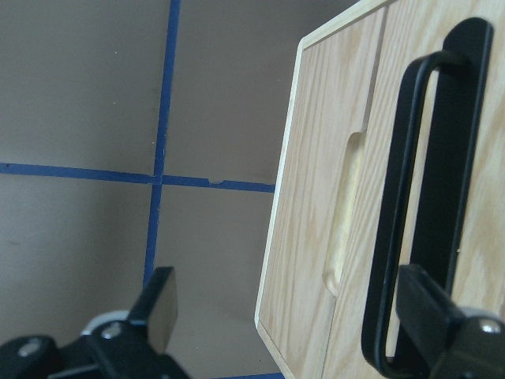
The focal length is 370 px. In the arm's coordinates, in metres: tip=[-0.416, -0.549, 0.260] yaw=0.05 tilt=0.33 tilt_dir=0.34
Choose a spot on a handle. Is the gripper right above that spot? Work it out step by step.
Handle: pixel (463, 58)
Where the gripper would land: (201, 199)
Gap right in the image ≈ 0.096 m
Gap up in the image ≈ 0.098 m
Image right, in the arm's axes = (cos(yaw), sin(yaw)) = (cos(0.05), sin(0.05)) = (0.999, 0.050)
Image up, in the arm's axes = (-sin(yaw), cos(yaw)) = (-0.050, 0.999)
Move = gap right × image right + gap up × image up = 0.096 × (0.999, 0.050) + 0.098 × (-0.050, 0.999) = (0.091, 0.103) m
Target = tip + move = (-0.416, -0.549) + (0.091, 0.103) = (-0.325, -0.446) m
Length of the move = √(0.091² + 0.103²) = 0.137 m
Lined up (within 0.02 m)? 0.137 ≥ 0.02, so no
